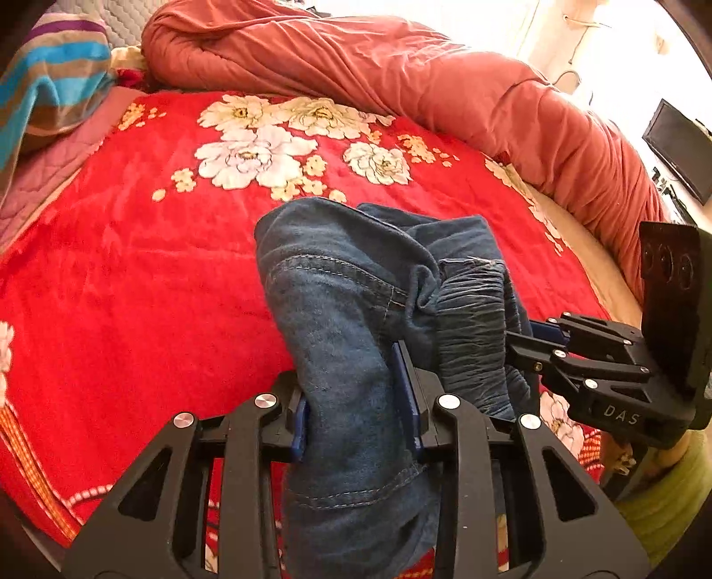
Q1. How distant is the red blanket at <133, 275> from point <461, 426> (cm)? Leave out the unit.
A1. 25.5

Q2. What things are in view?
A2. Denim garment, red floral blanket, bunched pink bedding, striped cloth, two black grippers, dark screen

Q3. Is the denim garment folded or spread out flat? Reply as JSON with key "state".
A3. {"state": "folded"}

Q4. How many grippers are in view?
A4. There are two grippers in view.

